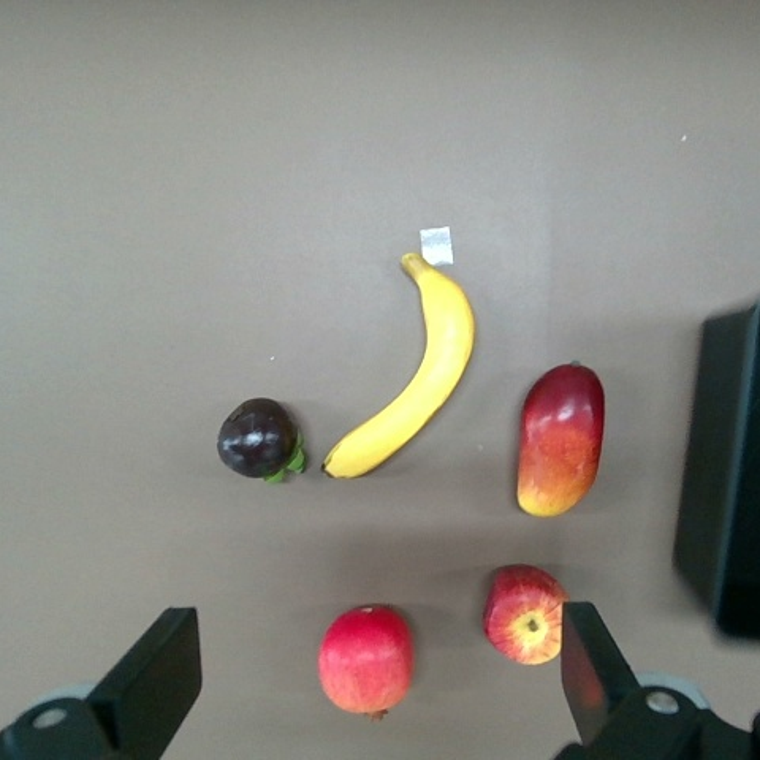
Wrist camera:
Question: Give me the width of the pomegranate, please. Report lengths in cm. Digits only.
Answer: 7.5

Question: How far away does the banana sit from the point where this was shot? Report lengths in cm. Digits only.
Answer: 47.2

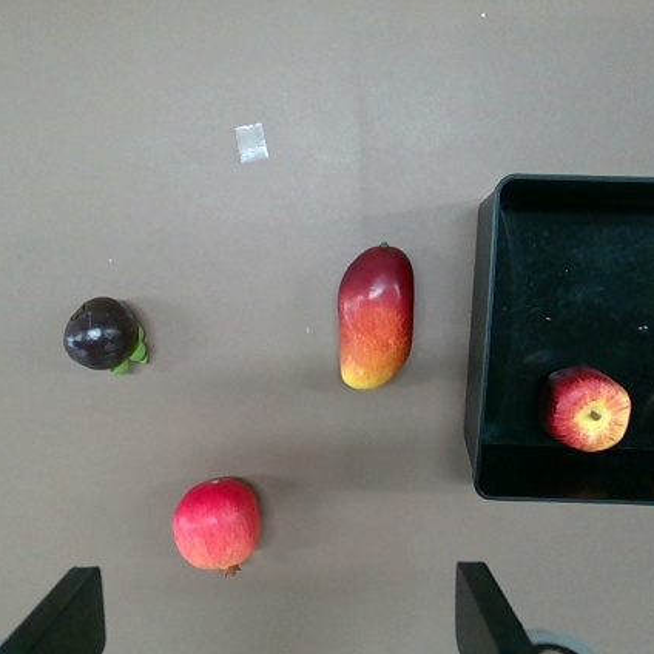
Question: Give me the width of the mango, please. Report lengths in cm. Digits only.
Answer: 6.1

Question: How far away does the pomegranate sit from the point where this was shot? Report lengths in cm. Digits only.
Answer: 51.2

